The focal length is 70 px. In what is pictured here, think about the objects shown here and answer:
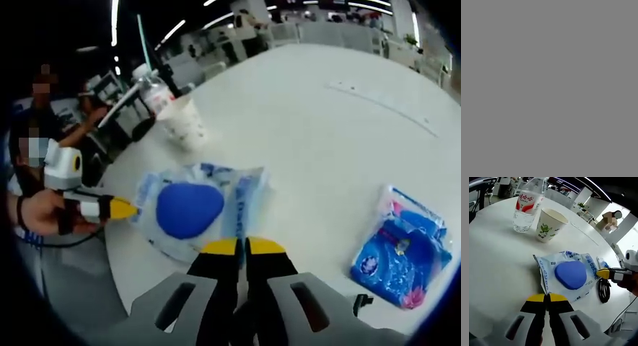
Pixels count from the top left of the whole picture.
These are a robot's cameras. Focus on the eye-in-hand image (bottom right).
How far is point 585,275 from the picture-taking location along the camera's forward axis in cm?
19.0

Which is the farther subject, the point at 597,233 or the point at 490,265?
the point at 597,233

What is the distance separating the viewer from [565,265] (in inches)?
6.62

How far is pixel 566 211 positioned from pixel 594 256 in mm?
565

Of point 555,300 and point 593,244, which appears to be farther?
point 593,244

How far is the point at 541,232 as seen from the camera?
0.172m

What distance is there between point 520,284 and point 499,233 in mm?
138

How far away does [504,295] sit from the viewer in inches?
3.63

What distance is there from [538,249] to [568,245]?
12.6 cm

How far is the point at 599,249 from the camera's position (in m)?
0.463

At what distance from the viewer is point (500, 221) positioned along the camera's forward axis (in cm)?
16.0

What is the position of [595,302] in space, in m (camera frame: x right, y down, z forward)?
(0.136, 0.129, 0.184)

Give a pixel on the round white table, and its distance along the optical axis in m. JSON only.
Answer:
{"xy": [485, 261], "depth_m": 0.097}

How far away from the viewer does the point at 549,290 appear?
0.129 metres

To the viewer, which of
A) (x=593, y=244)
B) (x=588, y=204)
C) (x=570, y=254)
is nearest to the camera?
(x=570, y=254)

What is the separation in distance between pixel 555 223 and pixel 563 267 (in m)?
0.098

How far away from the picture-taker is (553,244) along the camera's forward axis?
0.714 ft

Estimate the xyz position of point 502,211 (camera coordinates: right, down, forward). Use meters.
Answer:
(-0.194, -0.199, 0.189)
